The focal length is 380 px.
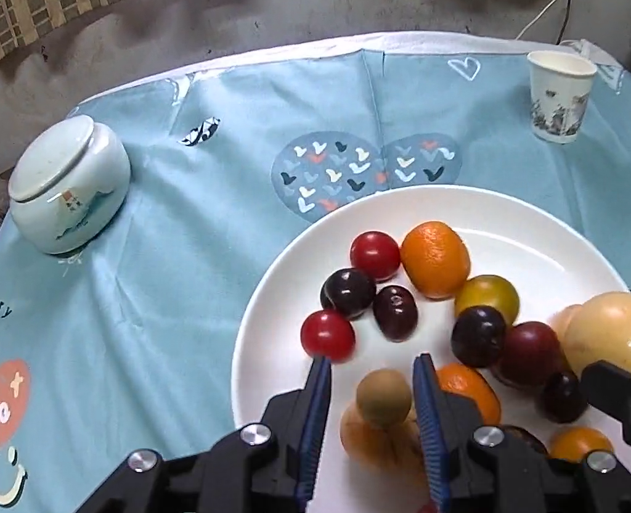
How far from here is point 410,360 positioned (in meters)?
0.215

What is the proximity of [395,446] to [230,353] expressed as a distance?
0.124 m

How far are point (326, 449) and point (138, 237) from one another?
0.764 ft

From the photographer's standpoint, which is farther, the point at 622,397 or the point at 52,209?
the point at 52,209

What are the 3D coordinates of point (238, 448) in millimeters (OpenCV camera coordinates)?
(-18, 41, 73)

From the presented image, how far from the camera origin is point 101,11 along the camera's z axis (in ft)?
2.356

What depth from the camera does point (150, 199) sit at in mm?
331

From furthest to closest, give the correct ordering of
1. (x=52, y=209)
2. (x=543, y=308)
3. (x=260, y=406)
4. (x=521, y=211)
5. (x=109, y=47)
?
(x=109, y=47) → (x=52, y=209) → (x=521, y=211) → (x=543, y=308) → (x=260, y=406)

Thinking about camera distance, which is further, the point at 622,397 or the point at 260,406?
the point at 260,406

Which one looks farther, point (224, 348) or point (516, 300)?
point (224, 348)

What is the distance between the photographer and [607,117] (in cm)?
32.4

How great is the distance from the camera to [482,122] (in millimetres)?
334

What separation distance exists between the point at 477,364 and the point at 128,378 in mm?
222

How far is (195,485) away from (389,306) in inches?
6.27

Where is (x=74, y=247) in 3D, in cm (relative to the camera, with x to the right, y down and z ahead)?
(-23.0, -1.0, 30.6)

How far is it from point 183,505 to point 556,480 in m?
0.080

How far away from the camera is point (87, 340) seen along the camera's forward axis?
255mm

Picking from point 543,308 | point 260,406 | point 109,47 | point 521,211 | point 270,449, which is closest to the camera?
point 270,449

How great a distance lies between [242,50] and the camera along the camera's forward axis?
89.2 centimetres

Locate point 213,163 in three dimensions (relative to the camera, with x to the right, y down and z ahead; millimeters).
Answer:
(-98, -87, 343)

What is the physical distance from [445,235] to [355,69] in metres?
0.284

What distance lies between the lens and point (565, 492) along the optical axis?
54mm

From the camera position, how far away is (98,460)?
20.1 cm
